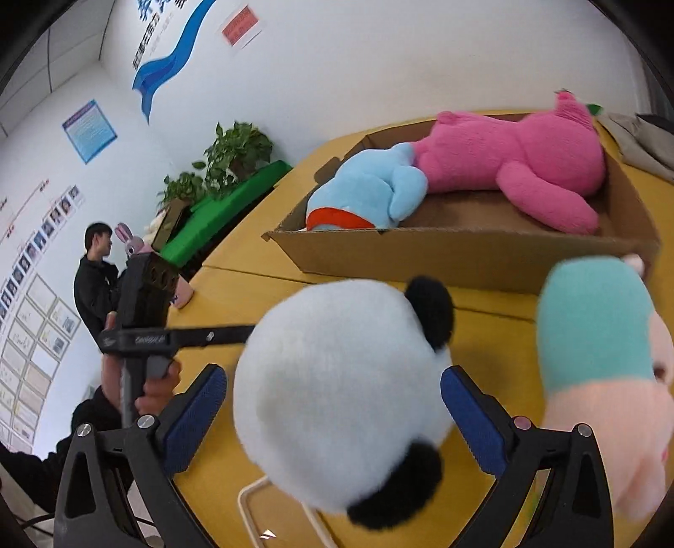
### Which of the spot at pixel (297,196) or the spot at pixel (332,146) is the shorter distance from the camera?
the spot at pixel (297,196)

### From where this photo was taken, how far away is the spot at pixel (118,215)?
about 64.5in

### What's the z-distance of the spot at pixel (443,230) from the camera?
about 7.6in

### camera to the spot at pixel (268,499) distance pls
about 7.2in

